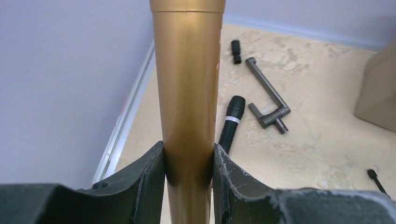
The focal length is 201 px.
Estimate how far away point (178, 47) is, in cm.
8.9
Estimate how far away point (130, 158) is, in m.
0.503
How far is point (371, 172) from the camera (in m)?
0.475
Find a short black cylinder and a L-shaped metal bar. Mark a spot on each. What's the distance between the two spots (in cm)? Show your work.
Short black cylinder: pixel (235, 51), depth ~ 58.7 cm
L-shaped metal bar: pixel (271, 88), depth ~ 53.9 cm
Gap across the image ~ 14.7 cm
Depth gap = 58.7 - 53.9 = 4.8 cm
Straight-line distance = sqrt(gap across the image**2 + depth gap**2) = sqrt(14.7**2 + 4.8**2) = 15.5 cm
